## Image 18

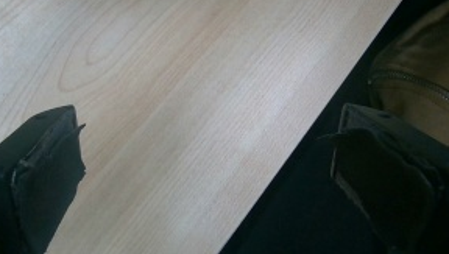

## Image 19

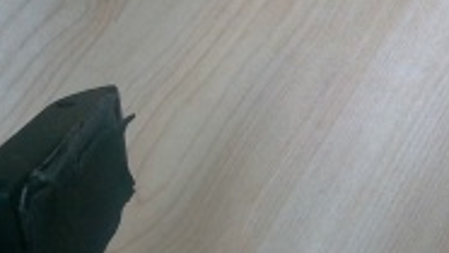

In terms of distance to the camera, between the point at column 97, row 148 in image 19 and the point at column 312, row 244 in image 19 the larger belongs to the point at column 312, row 244 in image 19.
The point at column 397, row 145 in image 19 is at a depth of 20.7 centimeters.
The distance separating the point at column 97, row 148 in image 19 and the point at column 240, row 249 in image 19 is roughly 11.8 centimeters.
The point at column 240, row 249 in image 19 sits 19.8 centimeters from the camera.
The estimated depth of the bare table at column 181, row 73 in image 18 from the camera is 20.7 centimeters.
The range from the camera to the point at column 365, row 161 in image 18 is 9.3 centimeters.
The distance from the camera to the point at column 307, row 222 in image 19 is 20.1 centimeters.
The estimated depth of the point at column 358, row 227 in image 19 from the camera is 20.2 centimeters.
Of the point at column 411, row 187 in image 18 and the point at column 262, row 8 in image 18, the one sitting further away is the point at column 262, row 8 in image 18.
